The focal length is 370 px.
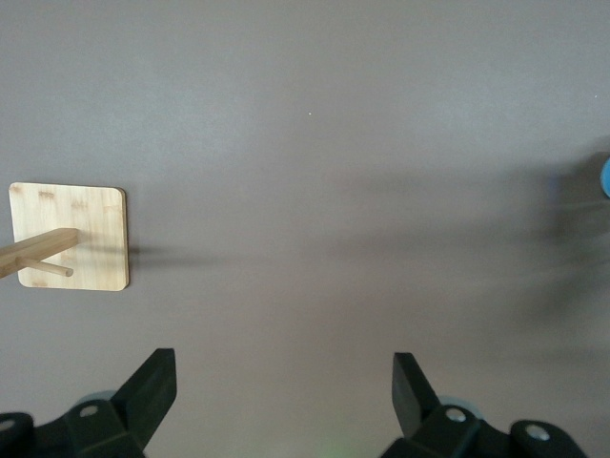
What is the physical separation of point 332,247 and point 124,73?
39.2cm

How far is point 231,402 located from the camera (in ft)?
2.08

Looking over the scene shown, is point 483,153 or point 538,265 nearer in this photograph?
point 483,153

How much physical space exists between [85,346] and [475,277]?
65.1cm

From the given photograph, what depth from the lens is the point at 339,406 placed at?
2.118ft

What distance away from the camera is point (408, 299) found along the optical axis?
609 millimetres

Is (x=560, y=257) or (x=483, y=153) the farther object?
(x=560, y=257)

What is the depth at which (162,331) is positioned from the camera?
60.1 centimetres

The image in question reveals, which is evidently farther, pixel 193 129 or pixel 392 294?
pixel 392 294

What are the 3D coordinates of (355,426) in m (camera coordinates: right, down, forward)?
(0.084, 0.346, 0.656)

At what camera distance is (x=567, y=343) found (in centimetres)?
64.0

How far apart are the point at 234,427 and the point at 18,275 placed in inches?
16.88

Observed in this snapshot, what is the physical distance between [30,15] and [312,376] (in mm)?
672

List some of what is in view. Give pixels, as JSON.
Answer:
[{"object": "cup", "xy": [606, 177]}]

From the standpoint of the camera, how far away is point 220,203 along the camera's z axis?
1.843 feet

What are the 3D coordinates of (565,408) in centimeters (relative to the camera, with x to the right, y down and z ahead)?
(46.9, 32.0, 66.7)

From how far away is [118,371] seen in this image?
61.2 centimetres

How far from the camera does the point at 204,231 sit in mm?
570
